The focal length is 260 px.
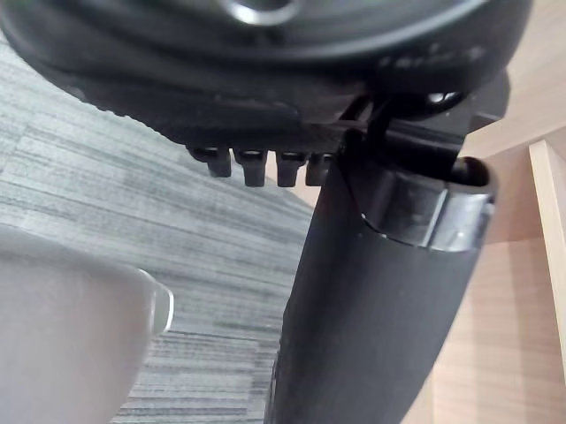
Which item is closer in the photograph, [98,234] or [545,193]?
[545,193]

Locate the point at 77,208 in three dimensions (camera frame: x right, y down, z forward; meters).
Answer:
(-0.365, -0.032, 0.449)

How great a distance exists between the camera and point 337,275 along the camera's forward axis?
0.151ft

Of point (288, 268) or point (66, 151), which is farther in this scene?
point (288, 268)

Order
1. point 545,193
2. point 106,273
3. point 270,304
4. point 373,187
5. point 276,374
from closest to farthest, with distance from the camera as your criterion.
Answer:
point 373,187
point 276,374
point 106,273
point 545,193
point 270,304

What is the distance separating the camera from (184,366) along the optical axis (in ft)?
1.571

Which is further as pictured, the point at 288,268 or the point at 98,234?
the point at 288,268

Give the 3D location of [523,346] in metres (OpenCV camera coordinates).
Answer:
(0.487, 0.253, 0.550)

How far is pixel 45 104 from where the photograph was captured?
45.5 cm

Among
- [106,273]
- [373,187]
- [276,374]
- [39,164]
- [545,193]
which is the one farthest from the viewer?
[39,164]

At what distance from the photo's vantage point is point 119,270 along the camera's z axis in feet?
0.383

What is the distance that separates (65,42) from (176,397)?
1.843 ft

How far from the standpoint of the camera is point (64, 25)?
0.034m

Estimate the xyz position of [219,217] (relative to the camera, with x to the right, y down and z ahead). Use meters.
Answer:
(-0.159, -0.019, 0.572)

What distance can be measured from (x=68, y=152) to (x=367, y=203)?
1.945 feet

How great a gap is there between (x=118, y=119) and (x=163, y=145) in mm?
86

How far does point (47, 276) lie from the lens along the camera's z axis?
0.083 m

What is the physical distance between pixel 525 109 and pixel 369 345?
1.315ft

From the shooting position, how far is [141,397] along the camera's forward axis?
438 millimetres

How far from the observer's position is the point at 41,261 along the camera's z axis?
3.26 inches

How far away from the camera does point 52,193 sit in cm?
43.5

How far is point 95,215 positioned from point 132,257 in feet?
0.307
